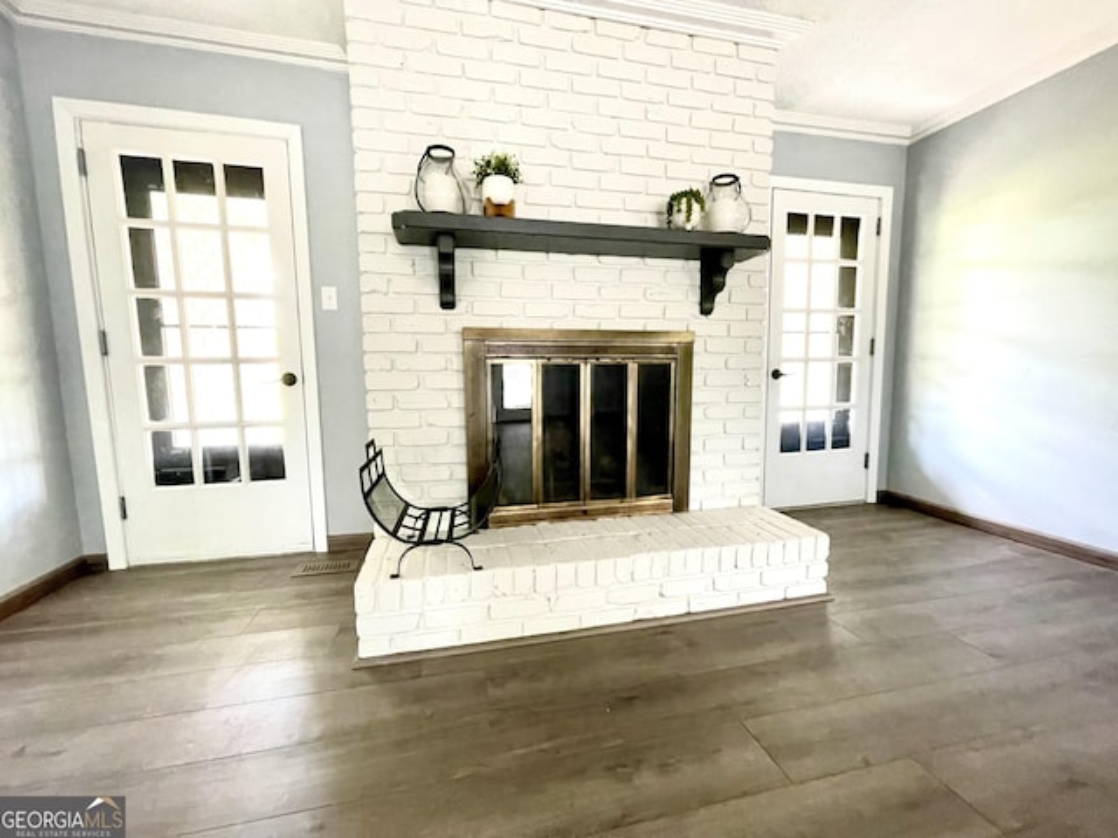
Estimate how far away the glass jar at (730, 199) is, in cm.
198.7
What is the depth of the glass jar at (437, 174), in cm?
174.2
